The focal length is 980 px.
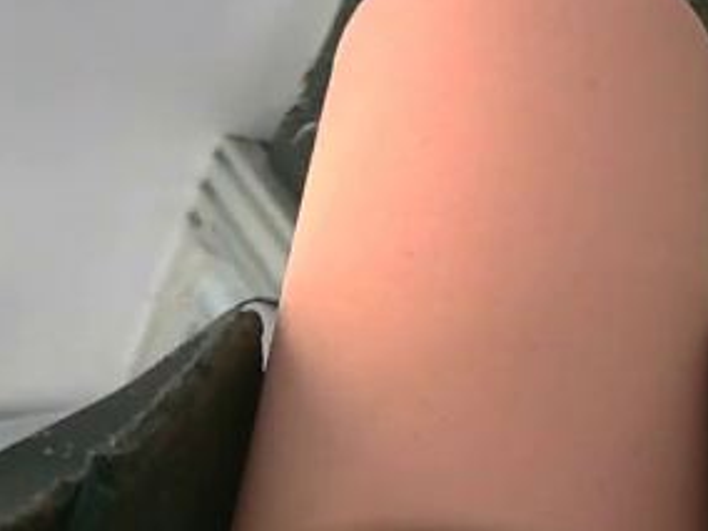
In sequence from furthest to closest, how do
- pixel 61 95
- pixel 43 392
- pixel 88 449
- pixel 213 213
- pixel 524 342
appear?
pixel 43 392, pixel 213 213, pixel 61 95, pixel 524 342, pixel 88 449

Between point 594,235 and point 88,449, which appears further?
point 594,235

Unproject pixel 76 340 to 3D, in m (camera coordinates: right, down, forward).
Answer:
(-0.221, 0.059, 0.838)

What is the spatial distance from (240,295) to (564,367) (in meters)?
0.658

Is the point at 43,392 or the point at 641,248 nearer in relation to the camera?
the point at 641,248

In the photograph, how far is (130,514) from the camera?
91 mm

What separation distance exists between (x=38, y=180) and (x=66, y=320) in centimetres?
13.7

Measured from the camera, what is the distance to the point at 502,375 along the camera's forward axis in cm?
11.3

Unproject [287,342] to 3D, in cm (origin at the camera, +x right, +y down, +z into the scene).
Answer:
(-0.8, 1.0, 13.0)

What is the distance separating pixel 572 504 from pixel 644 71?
0.228 feet

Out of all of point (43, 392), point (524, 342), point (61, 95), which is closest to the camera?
point (524, 342)

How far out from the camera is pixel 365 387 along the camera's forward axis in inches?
4.55

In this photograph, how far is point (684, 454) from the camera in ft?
0.382

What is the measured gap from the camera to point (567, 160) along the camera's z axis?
13.0 centimetres

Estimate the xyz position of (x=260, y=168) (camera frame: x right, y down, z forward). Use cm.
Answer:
(-6.9, -7.5, 76.7)

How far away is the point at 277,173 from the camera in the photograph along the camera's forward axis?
0.766 m

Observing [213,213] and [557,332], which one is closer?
[557,332]

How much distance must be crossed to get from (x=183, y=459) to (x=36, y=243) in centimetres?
69.4

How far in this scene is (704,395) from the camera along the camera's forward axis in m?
0.124

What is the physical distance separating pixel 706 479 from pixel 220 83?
663 mm

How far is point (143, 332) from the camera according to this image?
2.840 feet

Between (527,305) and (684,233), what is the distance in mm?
29

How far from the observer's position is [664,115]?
139mm
